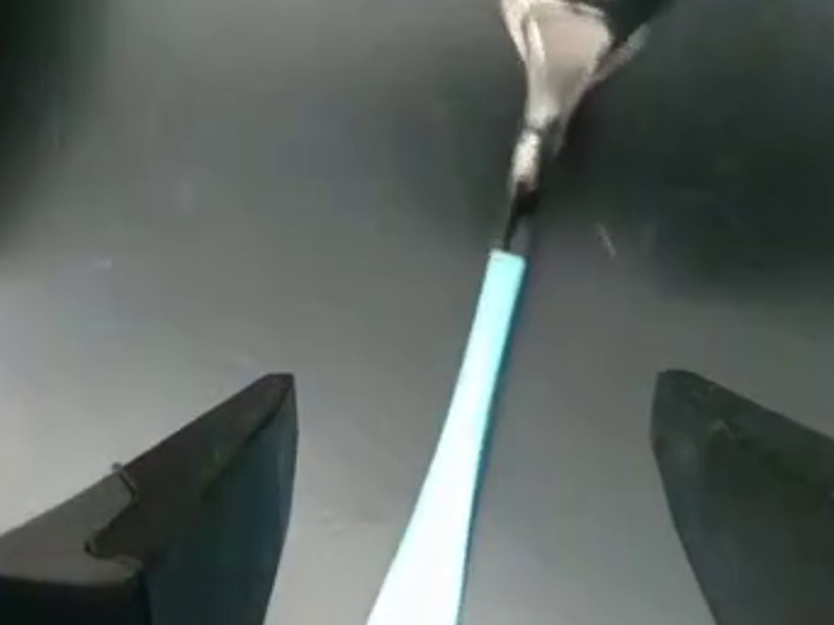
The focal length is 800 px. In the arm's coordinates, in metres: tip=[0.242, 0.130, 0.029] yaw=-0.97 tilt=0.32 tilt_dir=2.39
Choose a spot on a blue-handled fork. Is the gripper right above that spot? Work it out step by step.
Blue-handled fork: at (465, 375)
Where the gripper would land: (520, 301)
Offset right in the image ≈ -0.009 m
Offset up in the image ≈ -0.016 m
Image right, in the arm's axes = (cos(yaw), sin(yaw)) = (cos(-0.97), sin(-0.97)) = (0.565, -0.825)
Image up, in the arm's axes = (-sin(yaw), cos(yaw)) = (0.825, 0.565)
Move = offset right * image right + offset up * image up = -0.009 * (0.565, -0.825) + (-0.016) * (0.825, 0.565) = (-0.018, -0.002) m
Goal = tip + move = (0.242, 0.130) + (-0.018, -0.002) = (0.224, 0.128) m
Distance to move = sqrt((-0.018)^2 + (-0.002)^2) = 0.018 m
Lined up (within 0.02 m)? 0.018 < 0.02, so yes
